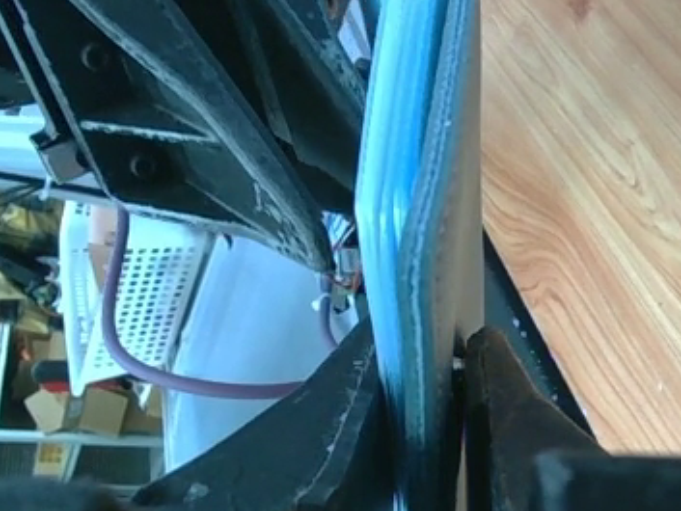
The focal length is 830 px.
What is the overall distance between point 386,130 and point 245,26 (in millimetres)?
111

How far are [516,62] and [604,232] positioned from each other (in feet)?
0.406

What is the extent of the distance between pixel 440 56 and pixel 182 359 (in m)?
0.925

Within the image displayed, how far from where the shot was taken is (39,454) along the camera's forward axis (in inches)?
170.53

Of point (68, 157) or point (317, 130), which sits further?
point (68, 157)

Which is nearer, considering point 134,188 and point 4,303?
point 134,188

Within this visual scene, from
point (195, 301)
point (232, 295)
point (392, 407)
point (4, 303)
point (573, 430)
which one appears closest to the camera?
point (573, 430)

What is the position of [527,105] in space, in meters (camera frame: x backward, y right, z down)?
(-0.390, 0.091, -0.073)

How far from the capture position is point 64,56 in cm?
20.2

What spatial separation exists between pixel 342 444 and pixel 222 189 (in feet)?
0.397

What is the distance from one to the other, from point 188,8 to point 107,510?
17.7 centimetres

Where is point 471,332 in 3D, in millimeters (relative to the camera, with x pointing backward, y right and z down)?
(-131, 21, 12)

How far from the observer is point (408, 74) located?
10.0cm

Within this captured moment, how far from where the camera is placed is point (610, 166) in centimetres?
32.4

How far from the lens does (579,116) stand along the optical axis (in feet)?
1.142

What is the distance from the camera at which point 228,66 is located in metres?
0.201

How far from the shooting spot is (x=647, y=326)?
0.291 meters

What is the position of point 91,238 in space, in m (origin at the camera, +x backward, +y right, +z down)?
(-1.122, -0.313, -0.023)

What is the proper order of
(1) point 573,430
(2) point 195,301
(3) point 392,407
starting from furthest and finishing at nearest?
(2) point 195,301 > (3) point 392,407 > (1) point 573,430

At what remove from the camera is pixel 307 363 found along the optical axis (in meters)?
0.613

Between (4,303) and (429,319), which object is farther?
(4,303)

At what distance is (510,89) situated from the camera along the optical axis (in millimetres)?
408

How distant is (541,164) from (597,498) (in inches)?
13.86
